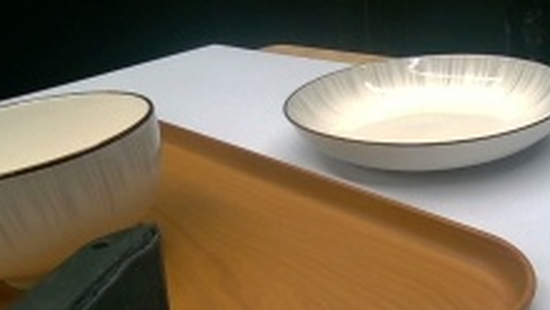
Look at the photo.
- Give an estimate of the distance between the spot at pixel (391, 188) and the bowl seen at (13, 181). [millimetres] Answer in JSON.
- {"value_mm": 176}
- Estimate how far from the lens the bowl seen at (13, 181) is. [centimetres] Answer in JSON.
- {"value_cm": 20.5}
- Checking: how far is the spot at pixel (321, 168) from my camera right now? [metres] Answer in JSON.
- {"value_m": 0.333}
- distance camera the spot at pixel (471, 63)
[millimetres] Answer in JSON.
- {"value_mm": 405}
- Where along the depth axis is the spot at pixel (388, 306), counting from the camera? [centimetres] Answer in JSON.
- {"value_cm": 19.8}
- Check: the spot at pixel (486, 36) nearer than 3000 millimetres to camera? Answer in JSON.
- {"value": true}
